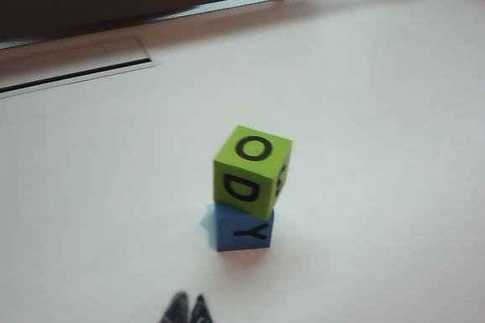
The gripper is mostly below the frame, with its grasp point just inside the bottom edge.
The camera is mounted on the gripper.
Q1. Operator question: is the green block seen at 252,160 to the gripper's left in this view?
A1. No.

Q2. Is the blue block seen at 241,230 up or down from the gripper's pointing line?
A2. down

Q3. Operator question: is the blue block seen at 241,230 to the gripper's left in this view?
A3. No.

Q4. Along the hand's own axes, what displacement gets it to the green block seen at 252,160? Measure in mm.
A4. 26 to the right, 68 down, 195 forward

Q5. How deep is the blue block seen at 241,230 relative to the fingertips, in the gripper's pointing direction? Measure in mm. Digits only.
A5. 196

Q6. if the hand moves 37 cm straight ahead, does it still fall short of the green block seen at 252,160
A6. No.

